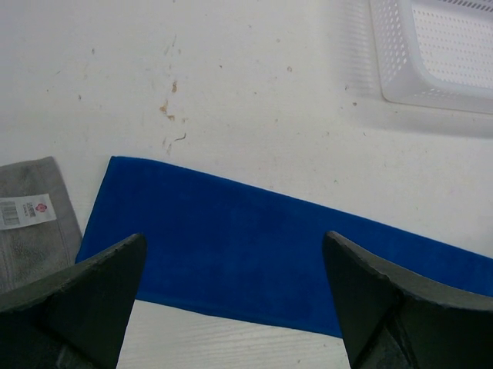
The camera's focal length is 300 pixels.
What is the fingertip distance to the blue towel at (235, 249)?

7.9 inches

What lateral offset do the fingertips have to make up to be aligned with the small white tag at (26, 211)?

8.2 inches to the left

